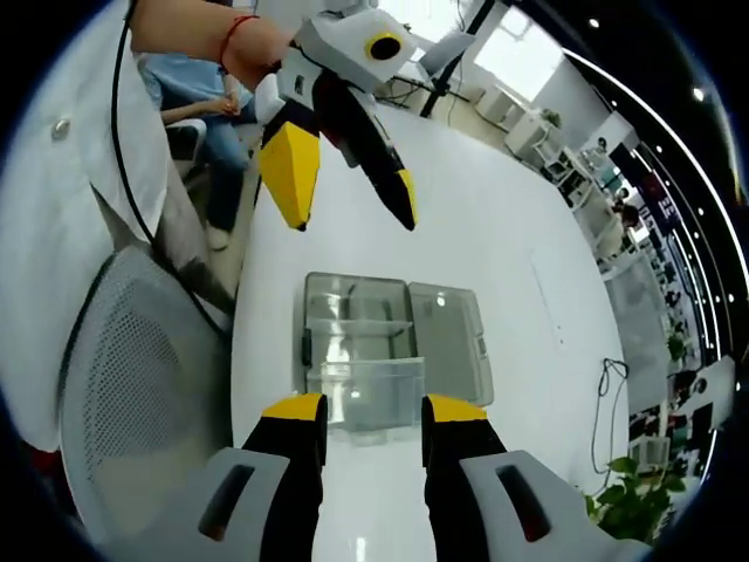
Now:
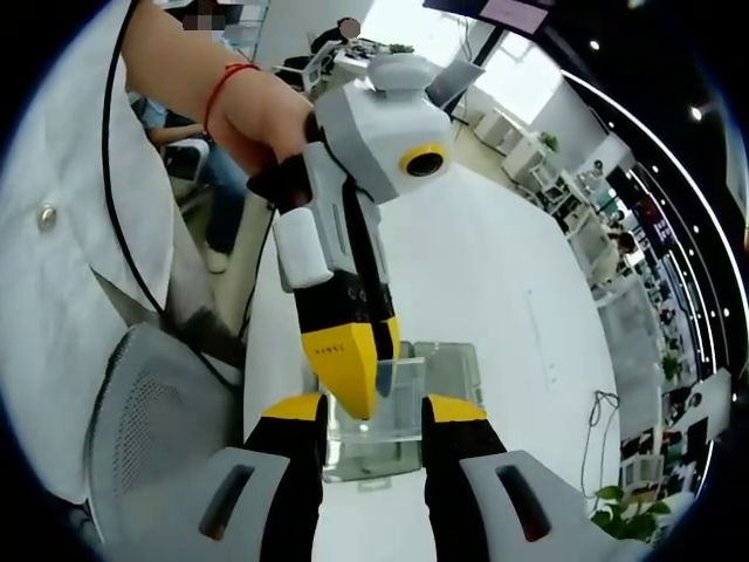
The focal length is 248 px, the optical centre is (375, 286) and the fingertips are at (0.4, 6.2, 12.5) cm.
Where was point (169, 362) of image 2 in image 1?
[154, 289]
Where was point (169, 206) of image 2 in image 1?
[164, 152]
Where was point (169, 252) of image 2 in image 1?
[161, 192]
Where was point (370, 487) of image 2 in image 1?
[366, 442]
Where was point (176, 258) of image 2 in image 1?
[168, 200]
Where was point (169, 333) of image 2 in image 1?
[157, 262]
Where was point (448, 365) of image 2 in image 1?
[448, 312]
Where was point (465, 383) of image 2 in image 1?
[466, 332]
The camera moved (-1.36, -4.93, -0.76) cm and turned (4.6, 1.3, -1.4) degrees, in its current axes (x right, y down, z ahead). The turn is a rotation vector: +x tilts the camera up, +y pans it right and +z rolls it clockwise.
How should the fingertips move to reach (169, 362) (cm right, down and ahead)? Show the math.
In image 1: (154, 289)
Lens distortion: too large to triangulate
Estimated depth ≈ 13.7 cm
Right of the camera ≈ -16.1 cm
Down from the camera ≈ 5.9 cm
From the fingertips = (right, down, depth) − fingertips = (-16.1, 5.9, 13.7) − (0.4, 6.2, 12.5) = (-16.5, -0.3, 1.2) cm
If I closed now, would that point be between the fingertips? no
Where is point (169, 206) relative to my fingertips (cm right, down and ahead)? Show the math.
In image 1: (164, 152)
Lens distortion: too large to triangulate
Estimated depth ≈ 16.6 cm
Right of the camera ≈ -19.7 cm
Down from the camera ≈ -7.6 cm
From the fingertips = (right, down, depth) − fingertips = (-19.7, -7.6, 16.6) − (0.4, 6.2, 12.5) = (-20.1, -13.8, 4.1) cm
If I closed now, would that point be between the fingertips? no
